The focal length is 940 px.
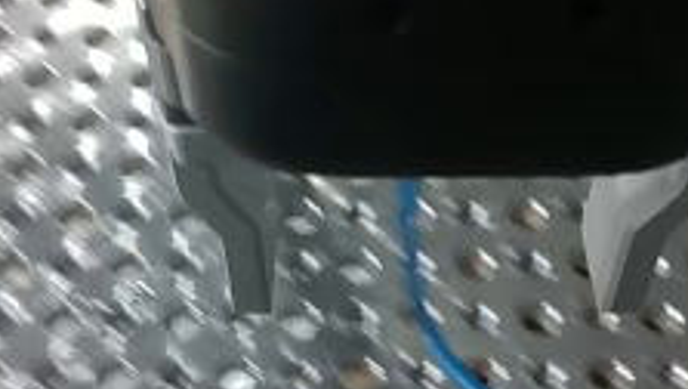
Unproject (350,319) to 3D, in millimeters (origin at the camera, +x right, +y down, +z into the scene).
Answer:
(1, 30, 221)

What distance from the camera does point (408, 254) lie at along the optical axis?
229 mm

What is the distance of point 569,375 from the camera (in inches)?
8.33

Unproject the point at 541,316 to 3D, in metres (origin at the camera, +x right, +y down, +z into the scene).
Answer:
(0.047, 0.029, 0.220)

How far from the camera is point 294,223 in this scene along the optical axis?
9.23 inches

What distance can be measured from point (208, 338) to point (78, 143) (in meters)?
0.067

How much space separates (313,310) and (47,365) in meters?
0.063

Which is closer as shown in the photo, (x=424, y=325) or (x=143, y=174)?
(x=424, y=325)

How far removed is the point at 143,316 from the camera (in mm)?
223

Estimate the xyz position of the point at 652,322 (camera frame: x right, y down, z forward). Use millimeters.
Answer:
(73, 30, 220)

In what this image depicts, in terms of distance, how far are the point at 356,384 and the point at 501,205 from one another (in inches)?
2.35

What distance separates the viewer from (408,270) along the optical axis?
22.7 cm

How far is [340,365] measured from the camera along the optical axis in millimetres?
215

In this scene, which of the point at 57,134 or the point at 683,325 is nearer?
the point at 683,325

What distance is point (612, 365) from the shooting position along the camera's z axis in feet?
0.698

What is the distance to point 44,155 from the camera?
0.811 ft

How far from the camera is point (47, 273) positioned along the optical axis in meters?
0.229

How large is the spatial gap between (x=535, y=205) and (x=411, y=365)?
0.053 m

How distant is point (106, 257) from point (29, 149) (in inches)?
1.56

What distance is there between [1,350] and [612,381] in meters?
0.142
